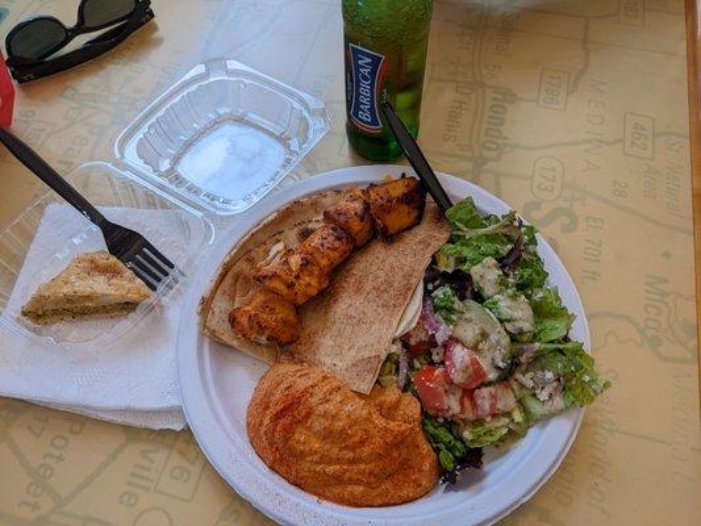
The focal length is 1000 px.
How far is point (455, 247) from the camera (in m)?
0.622
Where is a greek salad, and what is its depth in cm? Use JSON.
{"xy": [488, 342], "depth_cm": 58.3}
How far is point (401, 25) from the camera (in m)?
0.615
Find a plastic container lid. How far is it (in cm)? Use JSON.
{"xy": [222, 136], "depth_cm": 72.9}
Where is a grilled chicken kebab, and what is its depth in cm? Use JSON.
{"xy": [324, 257], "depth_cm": 61.8}
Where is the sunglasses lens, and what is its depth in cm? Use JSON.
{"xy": [37, 38], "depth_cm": 75.9}
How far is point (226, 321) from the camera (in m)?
0.614
